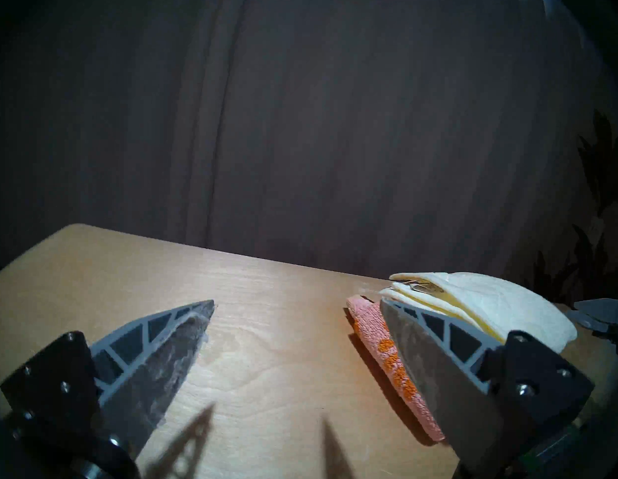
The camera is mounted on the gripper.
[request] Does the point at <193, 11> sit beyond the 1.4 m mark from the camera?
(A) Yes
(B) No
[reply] (B) No
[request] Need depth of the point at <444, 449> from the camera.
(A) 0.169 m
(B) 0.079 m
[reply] (A) 0.169 m
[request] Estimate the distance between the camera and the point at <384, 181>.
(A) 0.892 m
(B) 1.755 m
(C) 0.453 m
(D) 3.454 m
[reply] (A) 0.892 m
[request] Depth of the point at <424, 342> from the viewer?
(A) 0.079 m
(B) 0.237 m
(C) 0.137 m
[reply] (A) 0.079 m
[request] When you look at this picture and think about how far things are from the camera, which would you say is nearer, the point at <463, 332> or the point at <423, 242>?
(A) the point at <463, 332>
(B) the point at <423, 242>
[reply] (A) the point at <463, 332>
